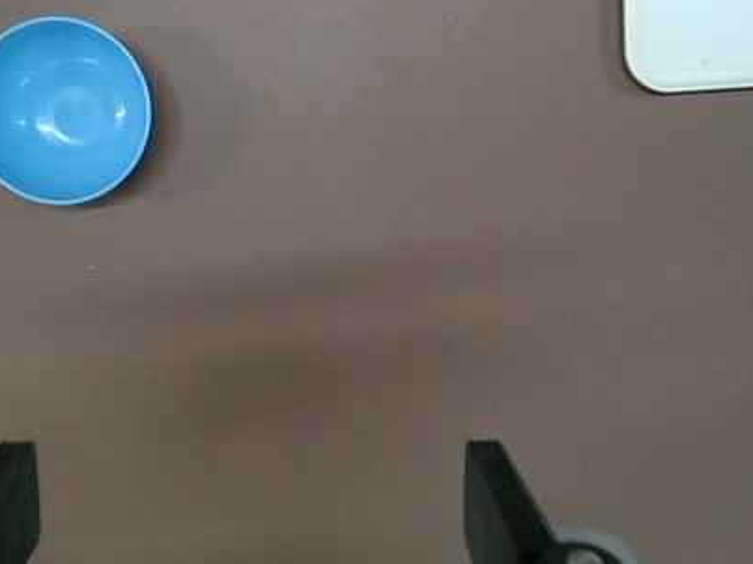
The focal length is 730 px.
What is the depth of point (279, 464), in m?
0.587
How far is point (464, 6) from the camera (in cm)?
55.6
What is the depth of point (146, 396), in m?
0.584
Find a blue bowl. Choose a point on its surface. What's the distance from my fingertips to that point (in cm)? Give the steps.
Where the fingertips would meet: at (253, 457), depth ≈ 16.4 cm
Blue bowl: at (58, 105), depth ≈ 55.3 cm
Forward = object depth - fingertip depth = 55.3 - 16.4 = 38.9 cm
Right of the fingertips ≈ -17.4 cm
Down from the fingertips ≈ -12.2 cm
Total distance = √(forward² + right² + down²) = √(38.9² + (-17.4)² + (-12.2)²) = 44.3 cm
